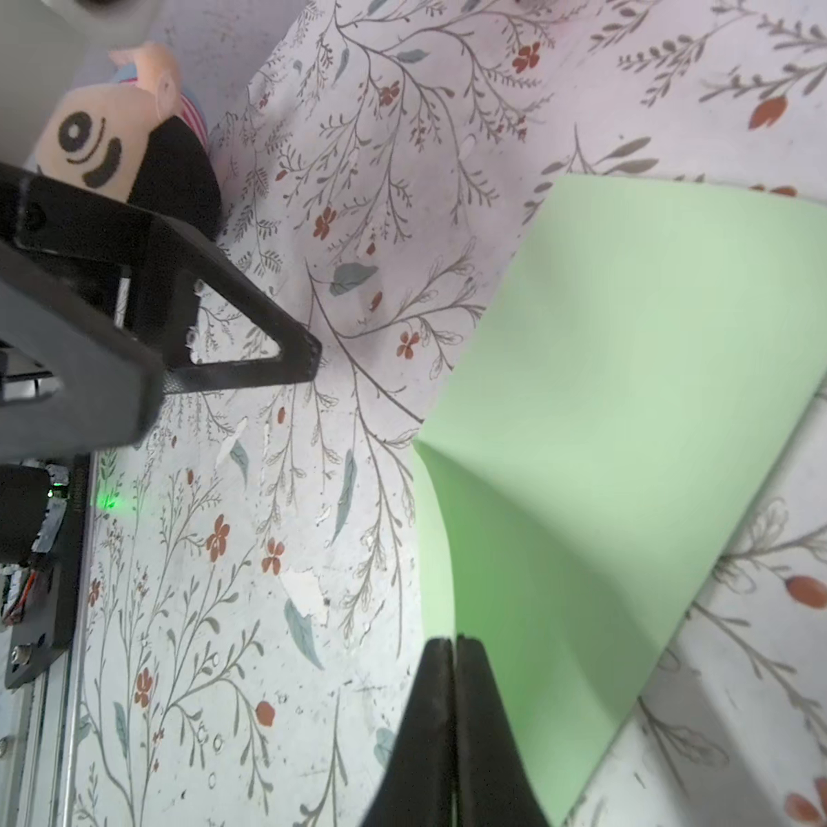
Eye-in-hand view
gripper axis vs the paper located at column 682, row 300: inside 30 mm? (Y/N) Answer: N
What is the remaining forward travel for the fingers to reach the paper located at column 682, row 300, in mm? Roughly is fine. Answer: 65
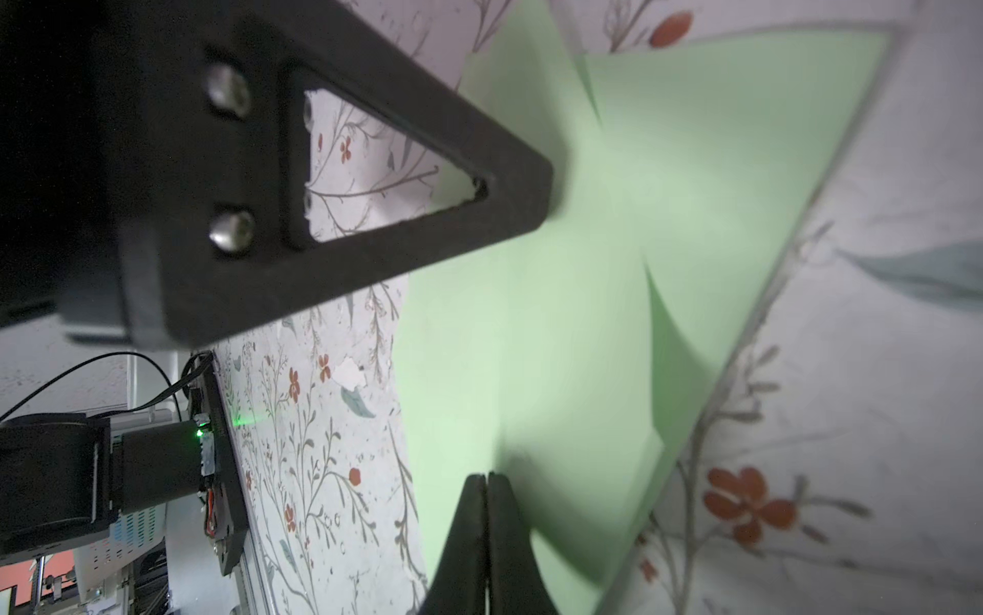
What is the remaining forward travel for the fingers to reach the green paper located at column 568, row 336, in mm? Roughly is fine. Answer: 9
